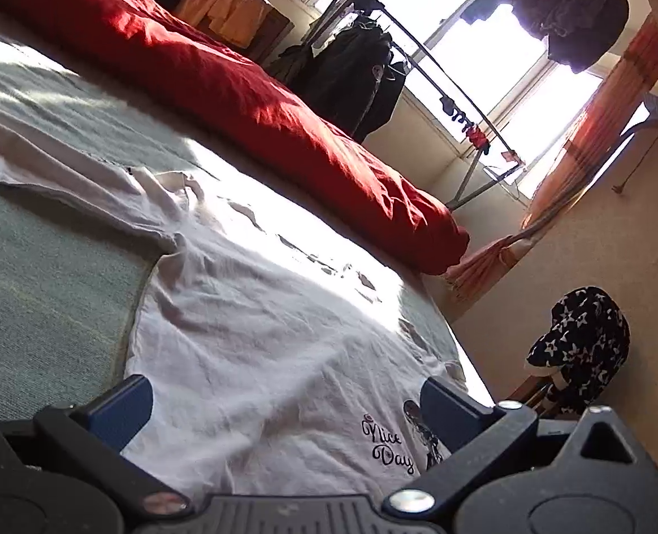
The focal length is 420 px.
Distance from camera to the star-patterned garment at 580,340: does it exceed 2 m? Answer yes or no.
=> no
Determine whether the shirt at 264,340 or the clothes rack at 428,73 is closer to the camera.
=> shirt
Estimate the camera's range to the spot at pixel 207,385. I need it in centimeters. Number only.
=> 22.5
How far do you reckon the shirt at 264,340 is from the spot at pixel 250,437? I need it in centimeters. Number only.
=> 9.0
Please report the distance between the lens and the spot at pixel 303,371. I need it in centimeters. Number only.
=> 31.6
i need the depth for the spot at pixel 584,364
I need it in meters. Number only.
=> 1.223
